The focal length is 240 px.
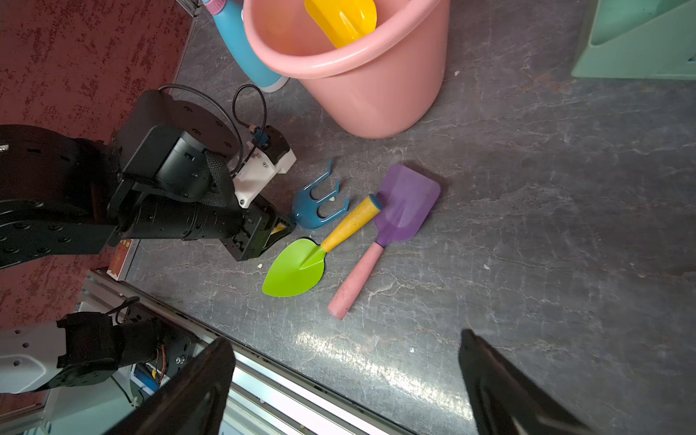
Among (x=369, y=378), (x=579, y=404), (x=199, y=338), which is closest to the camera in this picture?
(x=579, y=404)

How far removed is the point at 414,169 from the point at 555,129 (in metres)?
0.162

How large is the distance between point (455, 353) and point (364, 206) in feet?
0.619

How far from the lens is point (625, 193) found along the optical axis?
0.247 metres

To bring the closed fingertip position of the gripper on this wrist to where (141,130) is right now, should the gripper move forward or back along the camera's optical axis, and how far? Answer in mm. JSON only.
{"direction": "forward", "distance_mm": 81}

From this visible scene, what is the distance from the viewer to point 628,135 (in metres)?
0.255

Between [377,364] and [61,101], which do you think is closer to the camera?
[377,364]

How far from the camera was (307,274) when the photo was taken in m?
0.361

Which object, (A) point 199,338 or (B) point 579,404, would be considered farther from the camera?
(A) point 199,338

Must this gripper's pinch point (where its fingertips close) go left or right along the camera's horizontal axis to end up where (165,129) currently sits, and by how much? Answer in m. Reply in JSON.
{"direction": "left", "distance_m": 0.128}

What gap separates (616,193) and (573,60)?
6.04 inches

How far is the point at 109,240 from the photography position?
8.01 inches

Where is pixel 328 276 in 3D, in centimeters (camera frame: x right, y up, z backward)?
(-2.1, -8.5, -35.1)

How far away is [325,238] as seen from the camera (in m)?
0.366

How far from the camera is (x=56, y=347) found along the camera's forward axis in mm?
307

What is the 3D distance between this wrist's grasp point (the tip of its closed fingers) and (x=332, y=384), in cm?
27.3

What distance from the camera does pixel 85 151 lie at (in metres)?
0.198

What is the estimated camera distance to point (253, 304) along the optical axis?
0.390m

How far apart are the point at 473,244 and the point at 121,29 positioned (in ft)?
2.866

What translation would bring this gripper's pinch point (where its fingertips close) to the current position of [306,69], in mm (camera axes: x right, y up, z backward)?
(-31, 162, -107)

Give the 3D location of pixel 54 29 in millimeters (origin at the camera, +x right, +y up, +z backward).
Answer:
(-587, 347, -494)

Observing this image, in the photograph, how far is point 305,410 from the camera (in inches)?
12.77

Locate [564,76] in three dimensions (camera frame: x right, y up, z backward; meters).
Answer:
(0.263, 0.151, -0.289)

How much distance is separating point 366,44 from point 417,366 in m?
0.310

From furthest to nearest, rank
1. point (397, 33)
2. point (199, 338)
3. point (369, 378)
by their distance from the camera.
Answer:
1. point (199, 338)
2. point (369, 378)
3. point (397, 33)

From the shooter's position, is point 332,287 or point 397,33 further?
point 332,287
